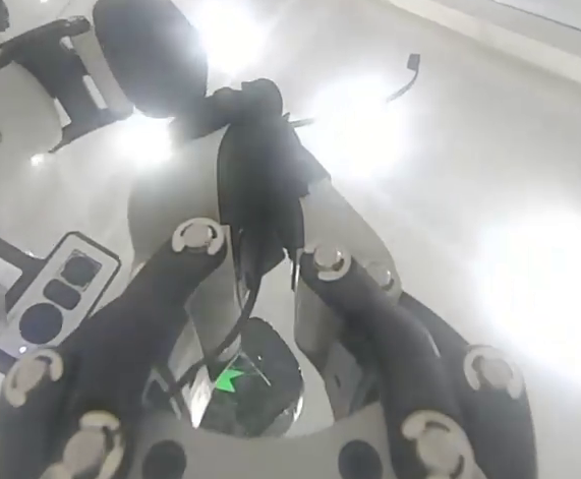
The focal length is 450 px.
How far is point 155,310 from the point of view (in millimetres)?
85

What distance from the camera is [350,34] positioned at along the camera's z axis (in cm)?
436.1

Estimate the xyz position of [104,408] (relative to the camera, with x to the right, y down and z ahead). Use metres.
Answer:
(-0.028, 0.024, 0.073)

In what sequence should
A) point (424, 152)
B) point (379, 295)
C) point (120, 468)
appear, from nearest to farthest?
point (120, 468), point (379, 295), point (424, 152)

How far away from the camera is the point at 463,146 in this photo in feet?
11.534

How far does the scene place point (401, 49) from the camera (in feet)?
13.019

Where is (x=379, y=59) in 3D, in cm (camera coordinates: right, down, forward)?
(85.6, -176.0, 412.1)

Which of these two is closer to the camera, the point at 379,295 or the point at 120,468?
the point at 120,468

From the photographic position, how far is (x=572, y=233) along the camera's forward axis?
118.62 inches

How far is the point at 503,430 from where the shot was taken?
0.257 feet

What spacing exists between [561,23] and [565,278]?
168.9 centimetres

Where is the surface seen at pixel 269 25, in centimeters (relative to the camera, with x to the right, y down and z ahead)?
(-25.3, -256.4, 495.9)

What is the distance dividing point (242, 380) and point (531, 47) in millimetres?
3322

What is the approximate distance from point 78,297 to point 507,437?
0.202 m

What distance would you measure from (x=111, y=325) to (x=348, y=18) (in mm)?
4950

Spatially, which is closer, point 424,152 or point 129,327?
point 129,327

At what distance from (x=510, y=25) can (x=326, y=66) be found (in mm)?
1918

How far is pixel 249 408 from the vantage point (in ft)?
2.265

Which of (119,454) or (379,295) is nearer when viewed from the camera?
(119,454)

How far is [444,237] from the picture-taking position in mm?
3553

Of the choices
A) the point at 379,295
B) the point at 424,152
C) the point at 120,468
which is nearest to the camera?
the point at 120,468

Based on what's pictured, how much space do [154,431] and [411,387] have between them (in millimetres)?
39

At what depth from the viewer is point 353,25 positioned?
14.284ft
